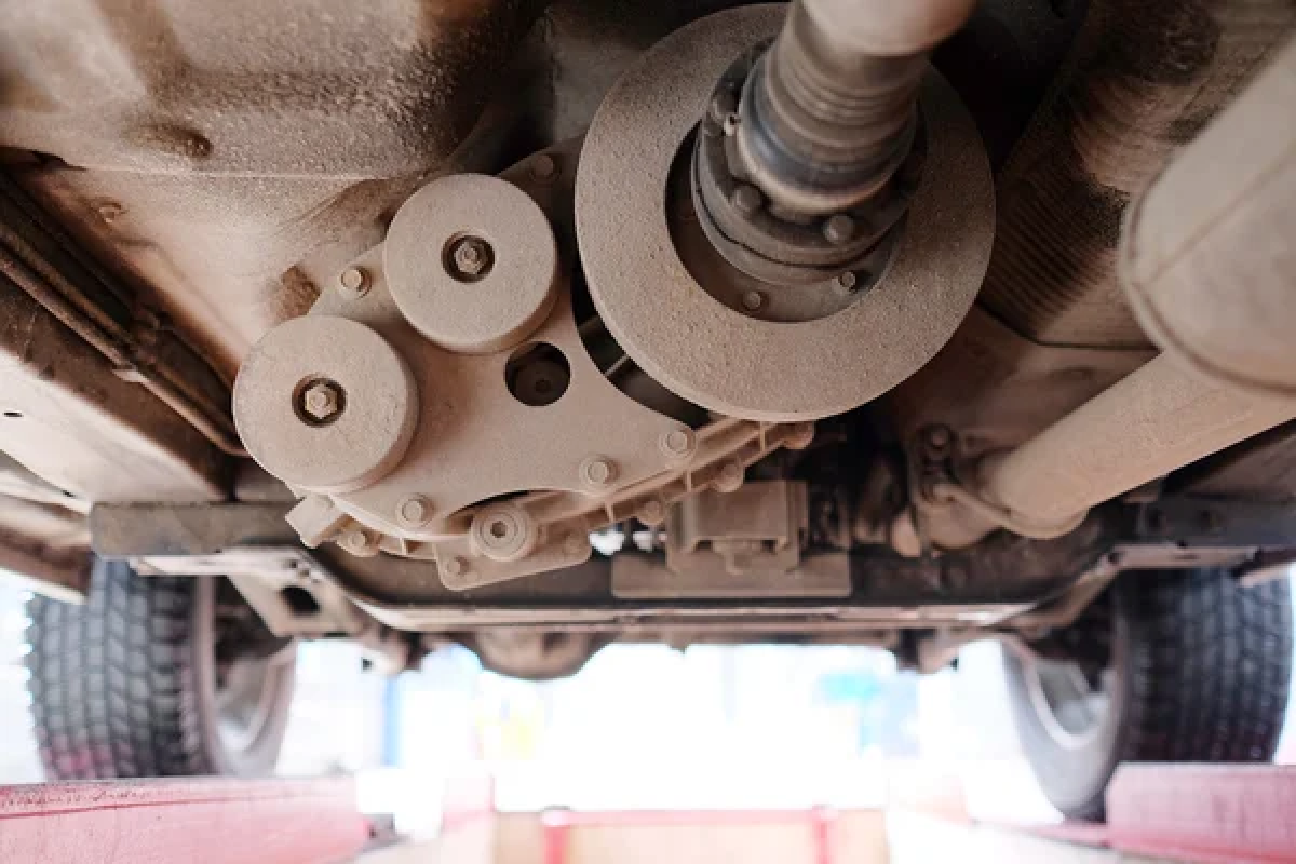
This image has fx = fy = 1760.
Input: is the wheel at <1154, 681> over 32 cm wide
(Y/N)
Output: N
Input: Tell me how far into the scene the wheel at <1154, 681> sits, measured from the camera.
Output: About 1995 mm from the camera.
